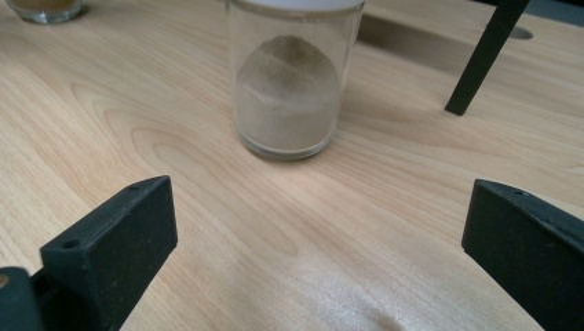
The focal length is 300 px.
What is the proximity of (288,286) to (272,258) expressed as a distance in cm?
1.4

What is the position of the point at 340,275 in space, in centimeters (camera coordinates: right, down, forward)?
(2.2, 4.8, 13.1)

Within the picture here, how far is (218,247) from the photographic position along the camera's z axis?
134 millimetres

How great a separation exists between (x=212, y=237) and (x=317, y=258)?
0.05 meters

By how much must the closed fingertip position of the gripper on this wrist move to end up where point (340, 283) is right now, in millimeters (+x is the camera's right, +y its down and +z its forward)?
(12, 44, 16)

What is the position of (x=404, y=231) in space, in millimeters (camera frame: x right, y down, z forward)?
(56, 33, 149)

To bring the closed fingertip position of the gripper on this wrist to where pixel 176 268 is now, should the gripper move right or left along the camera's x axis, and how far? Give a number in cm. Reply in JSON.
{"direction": "left", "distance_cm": 5.7}

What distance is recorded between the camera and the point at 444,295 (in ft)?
0.42

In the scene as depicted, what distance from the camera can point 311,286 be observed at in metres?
0.13

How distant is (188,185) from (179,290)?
0.05 m

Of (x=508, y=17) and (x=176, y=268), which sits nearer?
(x=176, y=268)

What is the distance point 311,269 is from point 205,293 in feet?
0.15

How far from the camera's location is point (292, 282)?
0.13 m

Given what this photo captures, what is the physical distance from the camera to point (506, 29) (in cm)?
18.3

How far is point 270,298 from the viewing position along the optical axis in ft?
0.40

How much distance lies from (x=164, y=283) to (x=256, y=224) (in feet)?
0.15

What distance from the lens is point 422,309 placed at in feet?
0.41

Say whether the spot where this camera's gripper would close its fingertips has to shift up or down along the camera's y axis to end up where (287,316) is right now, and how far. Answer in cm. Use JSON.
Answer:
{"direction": "down", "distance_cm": 5.3}

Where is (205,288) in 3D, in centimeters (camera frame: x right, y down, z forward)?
(-3.5, 5.0, 12.2)

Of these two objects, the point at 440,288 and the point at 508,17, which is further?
the point at 508,17

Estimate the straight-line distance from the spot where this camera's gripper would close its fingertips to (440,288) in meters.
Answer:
0.08

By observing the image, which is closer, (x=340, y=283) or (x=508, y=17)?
(x=340, y=283)

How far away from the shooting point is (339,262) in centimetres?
13.4

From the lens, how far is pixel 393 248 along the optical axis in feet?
0.46

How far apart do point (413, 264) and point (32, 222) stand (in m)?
0.17
